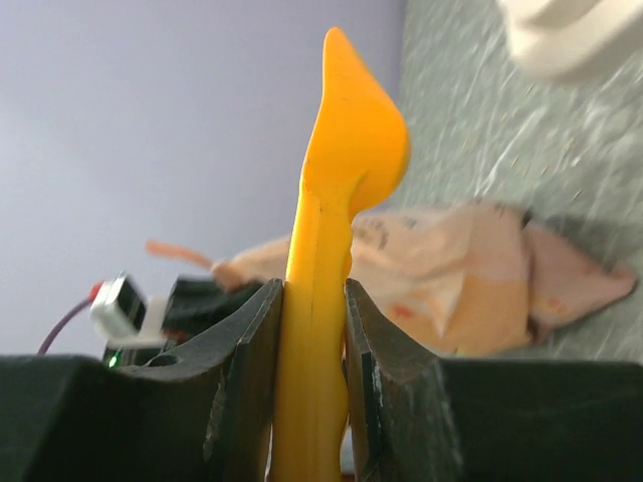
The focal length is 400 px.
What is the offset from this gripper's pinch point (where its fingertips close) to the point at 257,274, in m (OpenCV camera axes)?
(-0.061, 0.015, 0.219)

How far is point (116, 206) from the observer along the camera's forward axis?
778 mm

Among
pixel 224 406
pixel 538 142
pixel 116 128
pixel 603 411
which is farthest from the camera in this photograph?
pixel 116 128

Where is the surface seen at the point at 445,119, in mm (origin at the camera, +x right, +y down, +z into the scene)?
(167, -171, 564)

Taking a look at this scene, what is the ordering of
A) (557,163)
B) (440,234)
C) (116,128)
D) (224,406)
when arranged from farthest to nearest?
(116,128) > (557,163) > (440,234) > (224,406)

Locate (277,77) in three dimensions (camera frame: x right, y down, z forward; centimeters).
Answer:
(-10.8, -34.0, 82.9)

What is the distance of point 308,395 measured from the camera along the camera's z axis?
115mm

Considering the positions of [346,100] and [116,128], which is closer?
[346,100]

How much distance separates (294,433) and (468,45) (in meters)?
0.539

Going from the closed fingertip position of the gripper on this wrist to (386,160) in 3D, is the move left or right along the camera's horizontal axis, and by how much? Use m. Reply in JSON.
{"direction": "right", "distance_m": 0.030}

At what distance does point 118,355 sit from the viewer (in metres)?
0.379

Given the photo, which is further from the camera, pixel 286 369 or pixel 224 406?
pixel 286 369

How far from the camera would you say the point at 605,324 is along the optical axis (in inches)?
10.64

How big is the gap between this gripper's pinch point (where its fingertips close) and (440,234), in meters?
0.152

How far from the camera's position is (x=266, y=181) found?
824mm

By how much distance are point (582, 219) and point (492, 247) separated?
8.0 centimetres

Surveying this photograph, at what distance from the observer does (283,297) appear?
0.440 feet

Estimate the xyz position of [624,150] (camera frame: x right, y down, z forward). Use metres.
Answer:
(0.202, -0.061, 0.267)

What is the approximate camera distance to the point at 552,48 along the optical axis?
0.181 m

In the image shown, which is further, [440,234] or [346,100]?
[440,234]

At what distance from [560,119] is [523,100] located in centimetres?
6.3

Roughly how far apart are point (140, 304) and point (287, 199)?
49.1 centimetres

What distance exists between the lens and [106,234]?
77.5 centimetres

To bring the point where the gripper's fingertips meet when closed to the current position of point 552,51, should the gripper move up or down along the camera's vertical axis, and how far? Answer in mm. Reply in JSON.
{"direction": "up", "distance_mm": 105}

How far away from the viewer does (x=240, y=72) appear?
0.819 m

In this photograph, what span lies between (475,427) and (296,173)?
82.1 cm

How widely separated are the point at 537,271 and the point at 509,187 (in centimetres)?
13.6
